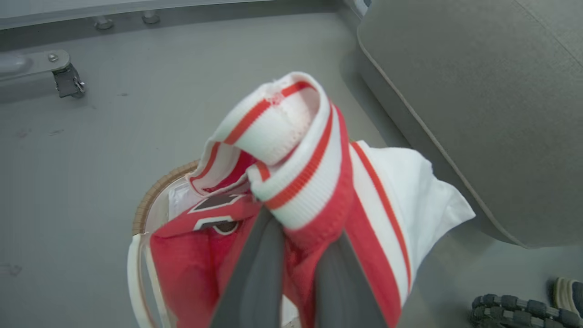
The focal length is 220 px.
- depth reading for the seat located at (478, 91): 329 millimetres.
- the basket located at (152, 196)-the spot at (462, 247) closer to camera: The basket located at (152, 196).
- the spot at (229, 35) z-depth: 566 millimetres.
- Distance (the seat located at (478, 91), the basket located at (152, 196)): 468 millimetres.
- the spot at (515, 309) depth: 306 millimetres.
